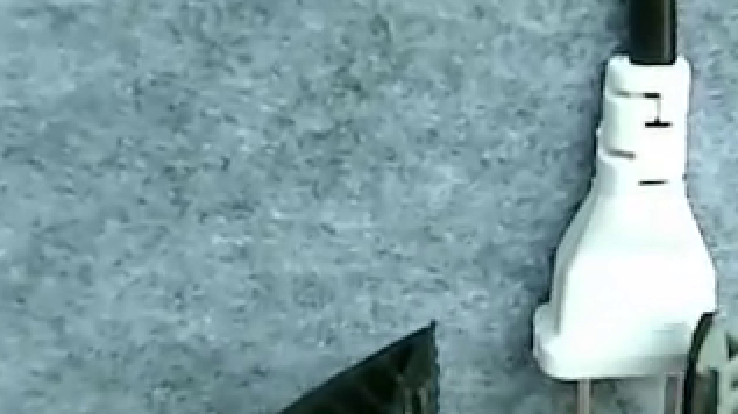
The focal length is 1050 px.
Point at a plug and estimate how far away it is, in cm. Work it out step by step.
Location: (632, 266)
Opposite edges: (564, 236), (716, 280)
Size in pixels = sqrt((716 - 564)**2 + (280 - 236)**2) = 158 px
True size ~ 2.0 cm
Distance = focal length * true size / size in pixels = 1050 * 2.0 / 158 = 13.3 cm
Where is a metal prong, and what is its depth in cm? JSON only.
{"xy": [585, 387], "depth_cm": 14.2}
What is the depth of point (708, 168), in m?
0.130
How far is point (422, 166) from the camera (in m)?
0.127
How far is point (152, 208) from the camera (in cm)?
12.7
